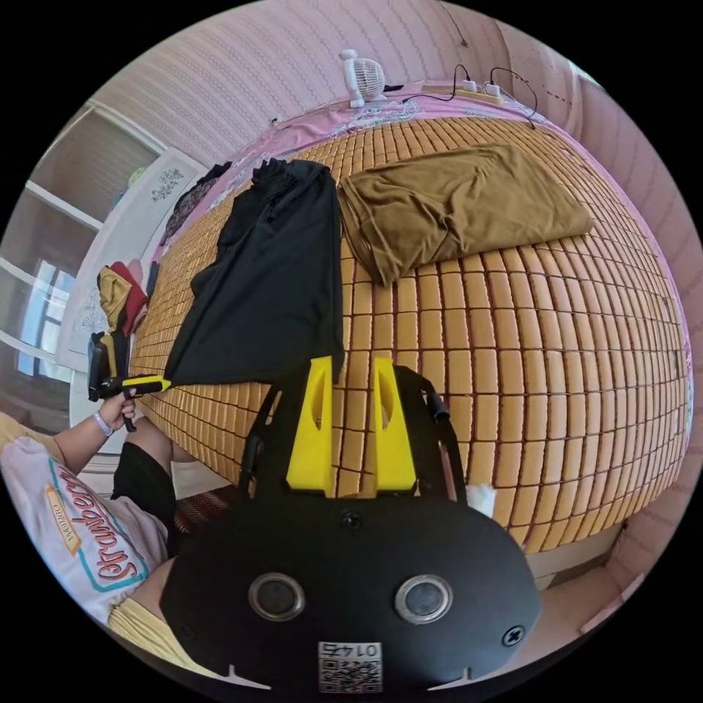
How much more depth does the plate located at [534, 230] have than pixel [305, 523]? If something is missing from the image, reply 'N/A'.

N/A

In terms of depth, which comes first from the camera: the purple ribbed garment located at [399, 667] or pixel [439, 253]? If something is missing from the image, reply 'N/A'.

N/A

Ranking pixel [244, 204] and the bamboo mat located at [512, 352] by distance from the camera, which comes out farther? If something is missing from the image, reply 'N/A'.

It would be pixel [244, 204].

